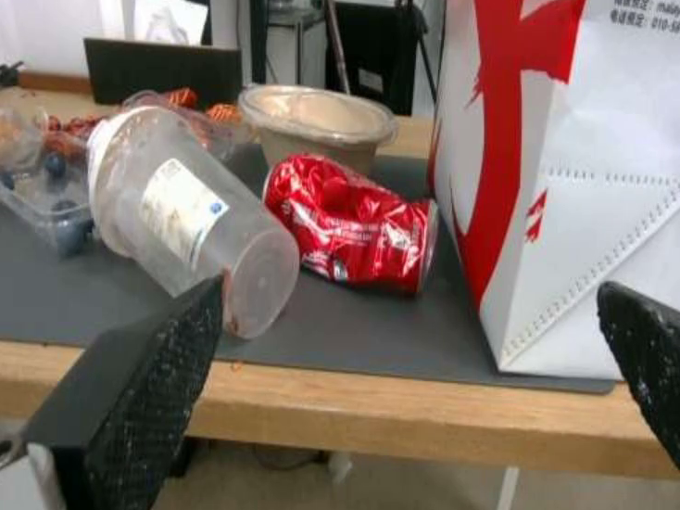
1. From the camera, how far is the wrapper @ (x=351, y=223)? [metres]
Approximately 0.334 m.
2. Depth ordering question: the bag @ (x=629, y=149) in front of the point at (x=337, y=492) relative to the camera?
yes
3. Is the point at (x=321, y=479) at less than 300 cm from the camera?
yes
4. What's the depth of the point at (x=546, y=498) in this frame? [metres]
Depth: 1.234 m.
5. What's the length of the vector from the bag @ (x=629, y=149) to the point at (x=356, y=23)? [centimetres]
That's roughly 261.0 cm.
